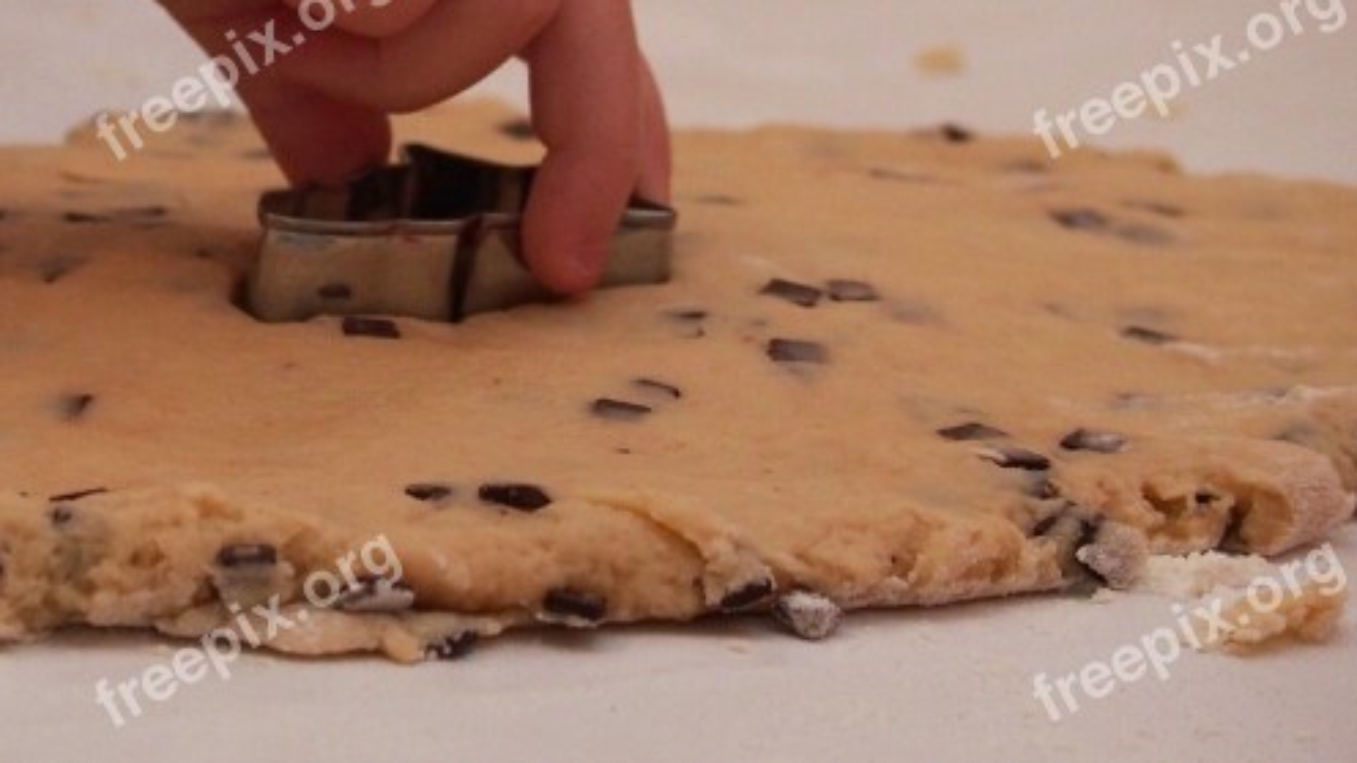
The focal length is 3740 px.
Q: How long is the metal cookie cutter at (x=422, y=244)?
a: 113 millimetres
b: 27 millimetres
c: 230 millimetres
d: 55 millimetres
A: d
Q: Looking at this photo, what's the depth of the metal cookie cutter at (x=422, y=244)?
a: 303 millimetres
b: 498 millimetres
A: b
